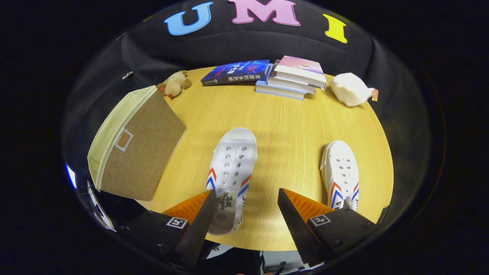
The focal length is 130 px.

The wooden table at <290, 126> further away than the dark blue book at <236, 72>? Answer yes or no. No
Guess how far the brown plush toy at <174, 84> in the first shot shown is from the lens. 43.1cm
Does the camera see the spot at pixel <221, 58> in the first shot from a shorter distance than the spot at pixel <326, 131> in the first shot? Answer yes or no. No
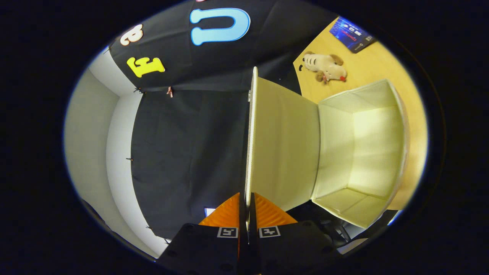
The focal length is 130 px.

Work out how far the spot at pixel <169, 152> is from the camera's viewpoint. 88.8cm
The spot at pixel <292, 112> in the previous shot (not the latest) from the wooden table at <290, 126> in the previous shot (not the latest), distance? 6.4cm
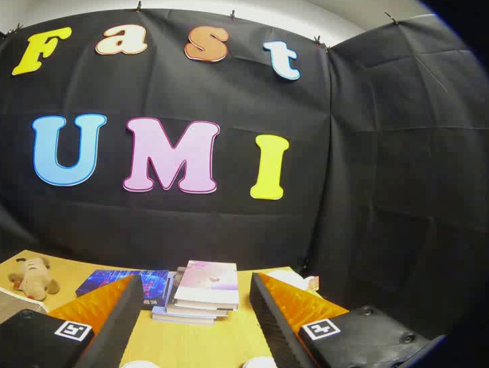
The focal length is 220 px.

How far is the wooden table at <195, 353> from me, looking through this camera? 33.2cm
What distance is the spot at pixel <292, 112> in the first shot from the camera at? 33.7cm
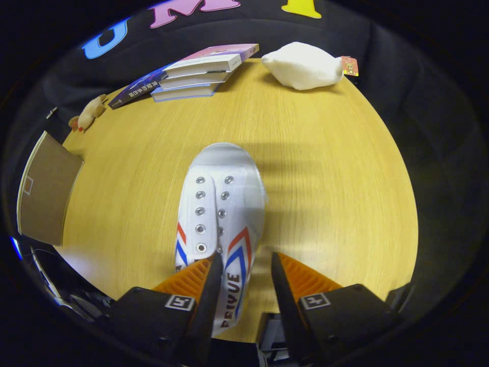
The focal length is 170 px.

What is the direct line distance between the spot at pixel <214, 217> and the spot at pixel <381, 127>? 35.9cm
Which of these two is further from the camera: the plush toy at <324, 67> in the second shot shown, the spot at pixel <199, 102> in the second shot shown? The spot at pixel <199, 102> in the second shot shown
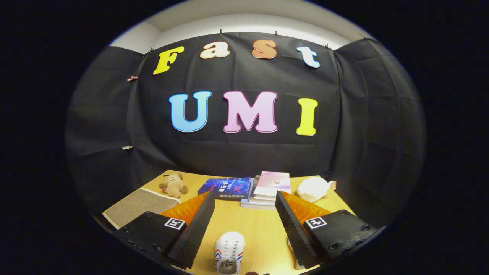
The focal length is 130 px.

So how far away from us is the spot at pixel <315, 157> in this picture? 86.5cm
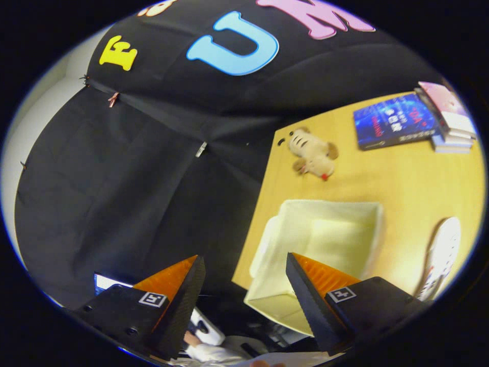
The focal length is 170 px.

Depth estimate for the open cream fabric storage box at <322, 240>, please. 38.2cm
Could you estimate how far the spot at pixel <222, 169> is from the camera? 106.4cm
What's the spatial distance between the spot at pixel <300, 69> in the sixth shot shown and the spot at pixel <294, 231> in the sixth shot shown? 65.1cm
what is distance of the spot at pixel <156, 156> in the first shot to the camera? 23.5cm
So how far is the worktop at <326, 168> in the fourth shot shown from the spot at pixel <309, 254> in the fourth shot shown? 12.8cm
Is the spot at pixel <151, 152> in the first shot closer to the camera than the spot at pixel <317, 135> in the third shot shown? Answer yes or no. Yes
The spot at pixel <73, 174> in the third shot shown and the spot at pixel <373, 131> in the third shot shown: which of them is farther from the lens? The spot at pixel <373, 131> in the third shot shown
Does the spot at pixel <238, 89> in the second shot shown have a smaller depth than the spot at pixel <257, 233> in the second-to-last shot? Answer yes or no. No
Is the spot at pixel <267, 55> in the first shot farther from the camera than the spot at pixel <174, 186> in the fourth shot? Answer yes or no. Yes
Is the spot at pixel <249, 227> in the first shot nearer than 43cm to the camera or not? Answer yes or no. Yes
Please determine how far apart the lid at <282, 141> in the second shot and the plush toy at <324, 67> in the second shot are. 39.8cm
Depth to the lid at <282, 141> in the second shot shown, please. 19.2cm
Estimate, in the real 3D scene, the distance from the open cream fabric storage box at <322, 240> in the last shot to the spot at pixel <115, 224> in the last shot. 95.7cm
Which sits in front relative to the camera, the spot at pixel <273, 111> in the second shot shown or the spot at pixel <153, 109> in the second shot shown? The spot at pixel <273, 111> in the second shot shown
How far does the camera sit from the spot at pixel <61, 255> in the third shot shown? 66.4cm
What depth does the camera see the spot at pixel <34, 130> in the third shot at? 57.5cm
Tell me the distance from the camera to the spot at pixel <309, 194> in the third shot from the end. 19.0cm
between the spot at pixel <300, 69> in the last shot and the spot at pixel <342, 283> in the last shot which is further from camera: The spot at pixel <300, 69> in the last shot
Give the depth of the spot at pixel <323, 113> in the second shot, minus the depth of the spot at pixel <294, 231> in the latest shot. -11.2cm
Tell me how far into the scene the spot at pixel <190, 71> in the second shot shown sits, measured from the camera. 74.4cm
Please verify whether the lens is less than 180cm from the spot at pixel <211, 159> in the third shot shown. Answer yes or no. Yes
